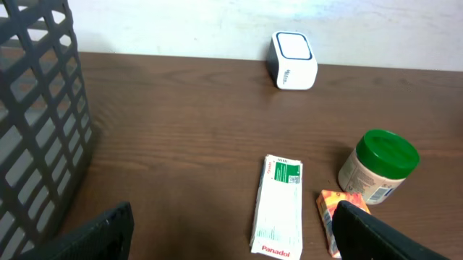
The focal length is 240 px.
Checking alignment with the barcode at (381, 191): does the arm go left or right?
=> Right.
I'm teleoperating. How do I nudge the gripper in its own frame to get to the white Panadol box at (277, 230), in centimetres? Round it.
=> Right: 5 centimetres, down: 14 centimetres and forward: 11 centimetres.
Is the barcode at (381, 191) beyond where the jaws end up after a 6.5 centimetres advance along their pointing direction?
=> Yes.
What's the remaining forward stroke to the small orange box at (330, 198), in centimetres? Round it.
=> About 15 centimetres.
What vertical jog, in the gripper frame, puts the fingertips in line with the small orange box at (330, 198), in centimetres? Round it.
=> Down: 13 centimetres.
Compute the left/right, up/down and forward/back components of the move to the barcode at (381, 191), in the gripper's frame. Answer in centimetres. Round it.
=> Right: 18 centimetres, down: 12 centimetres and forward: 16 centimetres.
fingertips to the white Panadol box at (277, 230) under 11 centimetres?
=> No.
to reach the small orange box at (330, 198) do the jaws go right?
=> Yes.
